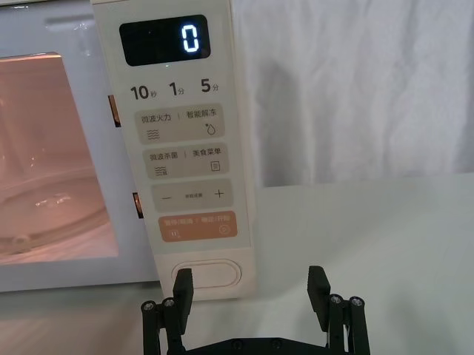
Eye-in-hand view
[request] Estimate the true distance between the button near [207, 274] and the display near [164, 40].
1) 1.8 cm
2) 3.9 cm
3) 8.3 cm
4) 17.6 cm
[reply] 4
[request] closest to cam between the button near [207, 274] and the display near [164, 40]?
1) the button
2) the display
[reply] 2
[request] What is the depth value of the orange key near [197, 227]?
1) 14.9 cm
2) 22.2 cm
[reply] 2
